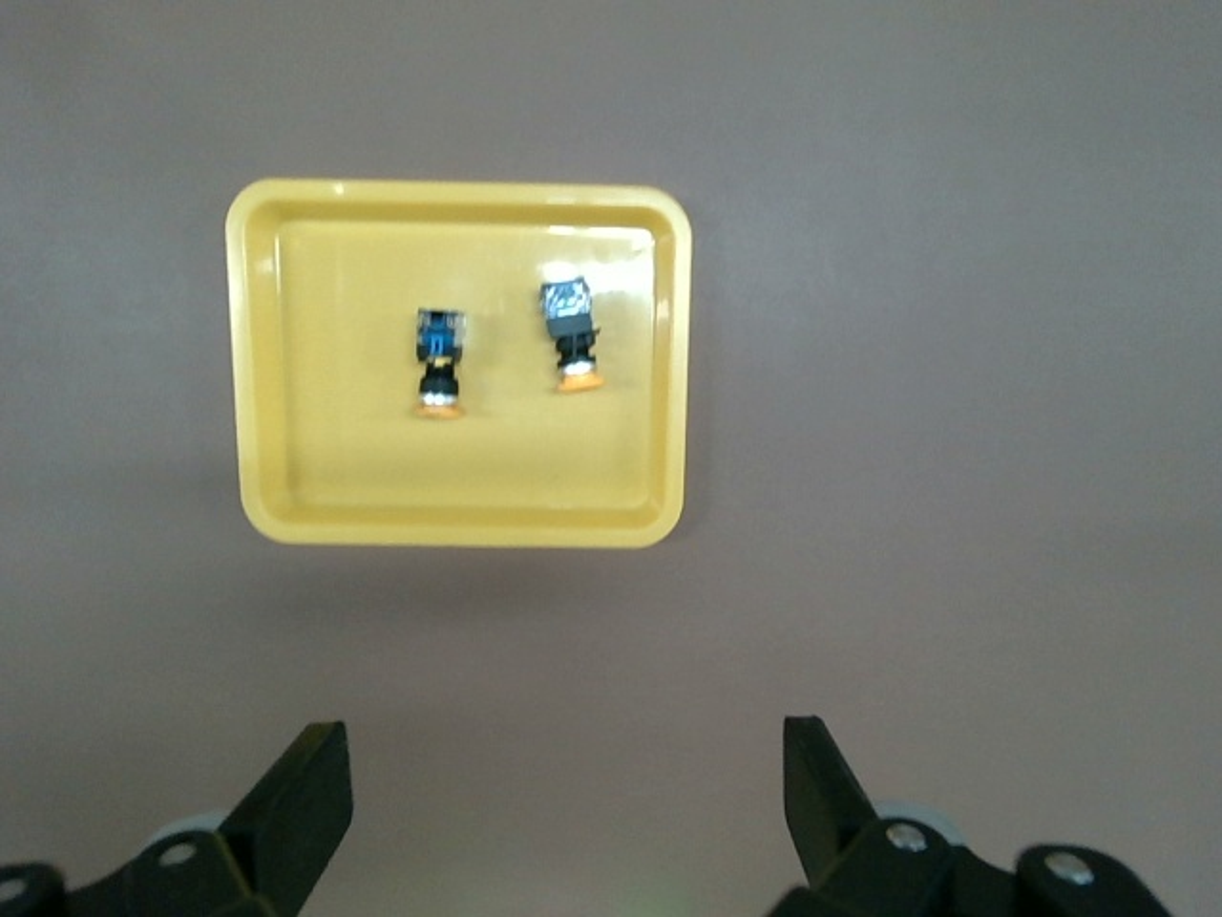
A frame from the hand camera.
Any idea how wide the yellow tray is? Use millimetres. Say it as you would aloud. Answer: Three hundred thirty millimetres.
